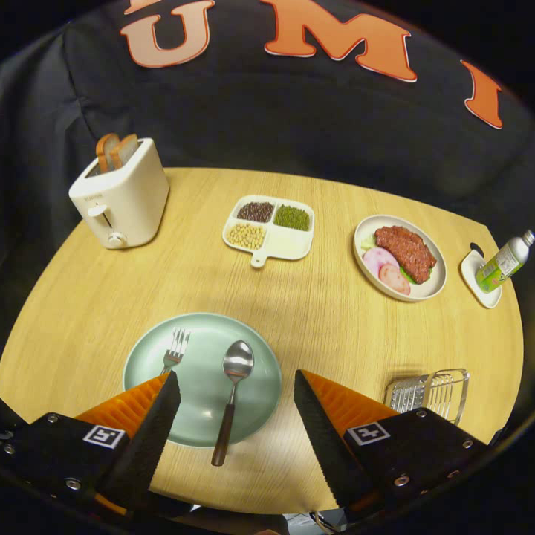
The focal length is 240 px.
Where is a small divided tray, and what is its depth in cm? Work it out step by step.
Location: (287, 242)
Endpoints: (224, 226), (312, 239)
Size in the image = √((312 − 224)² + (239 − 226)²) = 89 px
Physical size ≈ 17.4 cm
Depth = focal length × physical size ÷ size in the image = 240 × 17.4 ÷ 89 = 46.9 cm
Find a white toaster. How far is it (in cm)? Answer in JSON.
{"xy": [120, 198], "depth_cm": 35.4}
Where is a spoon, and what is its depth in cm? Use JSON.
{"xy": [238, 357], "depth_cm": 32.3}
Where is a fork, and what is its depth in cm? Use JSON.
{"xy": [179, 335], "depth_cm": 34.6}
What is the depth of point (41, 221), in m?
0.726
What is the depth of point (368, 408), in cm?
8.8
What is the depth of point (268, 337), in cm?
34.9
